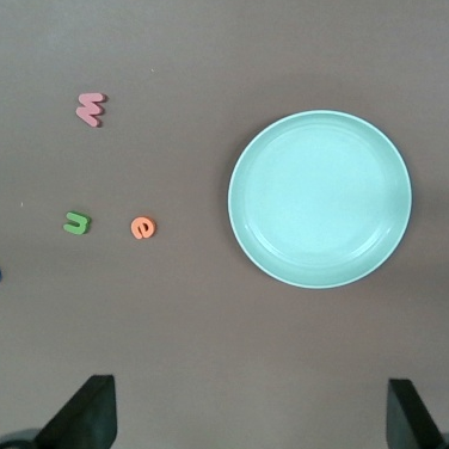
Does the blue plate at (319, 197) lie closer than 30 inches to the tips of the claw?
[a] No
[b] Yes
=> [b] Yes
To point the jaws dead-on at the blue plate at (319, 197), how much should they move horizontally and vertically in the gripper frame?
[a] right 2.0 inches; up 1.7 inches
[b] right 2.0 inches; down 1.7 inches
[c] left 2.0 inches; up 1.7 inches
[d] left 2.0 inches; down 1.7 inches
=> [a] right 2.0 inches; up 1.7 inches
